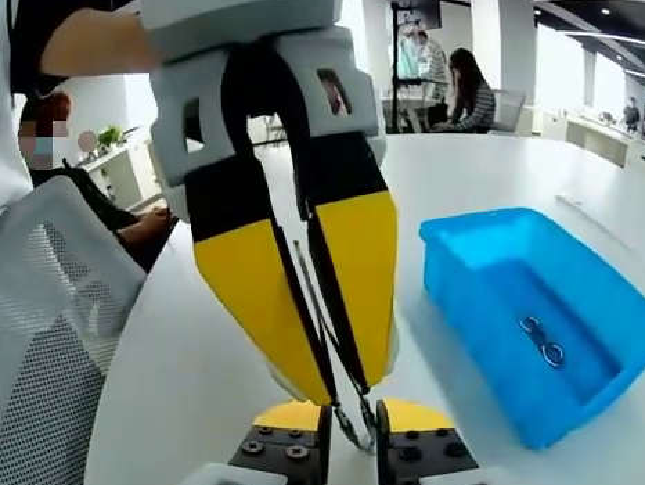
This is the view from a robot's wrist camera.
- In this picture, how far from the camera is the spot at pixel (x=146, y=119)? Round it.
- about 3.5 meters
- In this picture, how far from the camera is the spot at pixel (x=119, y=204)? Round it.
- about 2.8 meters
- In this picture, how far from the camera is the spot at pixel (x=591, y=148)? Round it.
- about 1.9 meters
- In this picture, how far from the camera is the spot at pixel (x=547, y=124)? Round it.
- about 2.3 meters
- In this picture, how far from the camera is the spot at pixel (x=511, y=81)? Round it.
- about 3.0 meters
